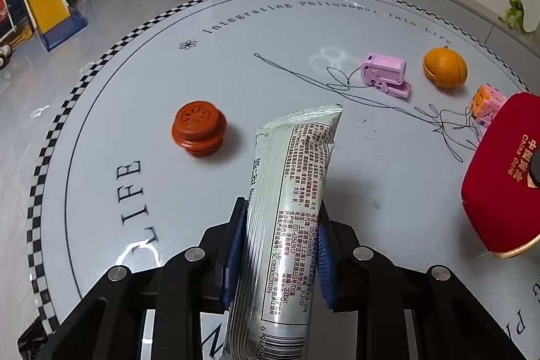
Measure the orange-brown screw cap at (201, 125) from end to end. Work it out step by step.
Physical span ≈ 3.9 cm
Edge pixels: (184, 148), (215, 107)
Apparent span = √((215 - 184)² + (148 - 107)²) = 51 px
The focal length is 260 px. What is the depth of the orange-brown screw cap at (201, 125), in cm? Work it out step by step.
Depth = focal length × physical span / apparent span = 260 × 3.9 / 51 = 19.9 cm
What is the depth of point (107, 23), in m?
1.278
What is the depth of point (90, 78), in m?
0.264
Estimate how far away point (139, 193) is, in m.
0.180
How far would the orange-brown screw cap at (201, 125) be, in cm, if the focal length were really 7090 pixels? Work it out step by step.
Depth = focal length × physical span / apparent span = 7090 × 3.9 / 51 = 542.2 cm
